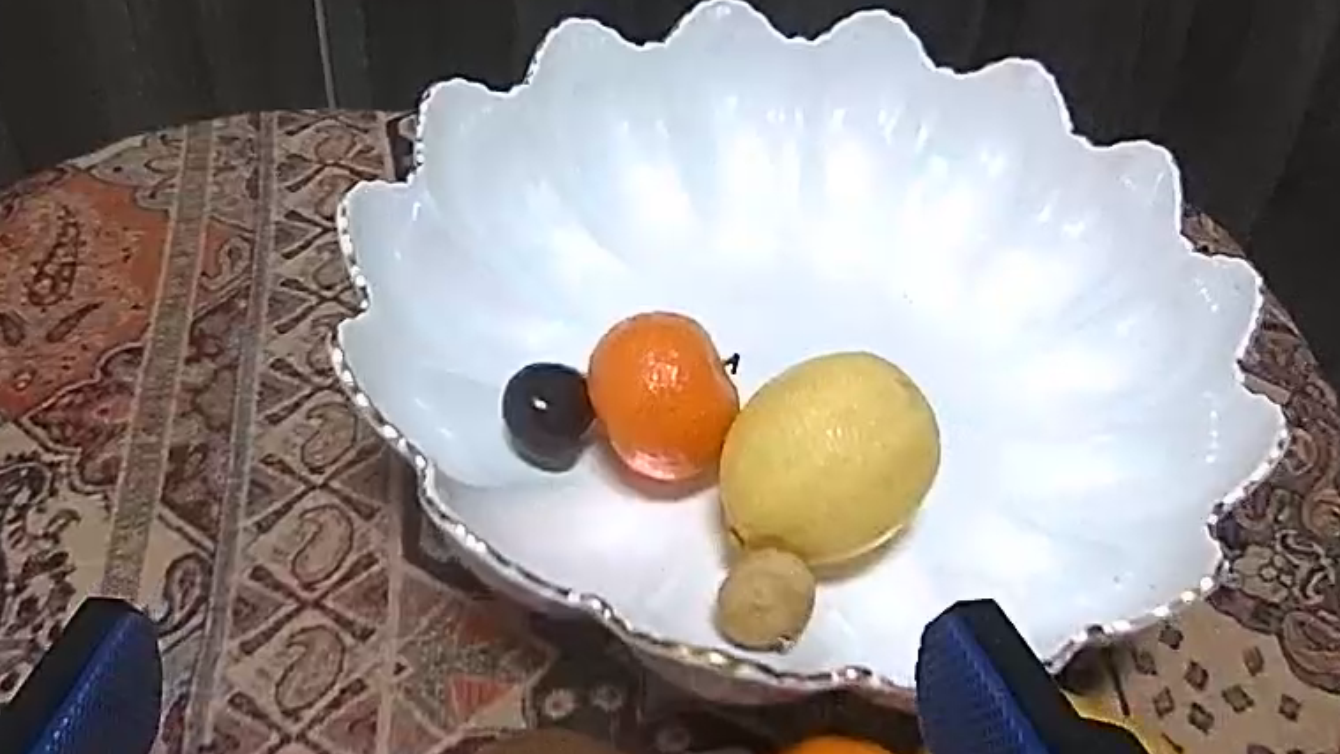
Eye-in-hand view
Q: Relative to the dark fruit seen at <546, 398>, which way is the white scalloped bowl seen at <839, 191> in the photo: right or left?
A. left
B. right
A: B
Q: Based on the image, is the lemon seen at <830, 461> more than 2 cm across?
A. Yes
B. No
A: A
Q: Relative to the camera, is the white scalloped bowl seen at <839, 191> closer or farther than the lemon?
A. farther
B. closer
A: A
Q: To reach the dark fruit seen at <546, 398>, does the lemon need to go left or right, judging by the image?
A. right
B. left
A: B
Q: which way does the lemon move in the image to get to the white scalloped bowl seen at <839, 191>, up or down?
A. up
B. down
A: A
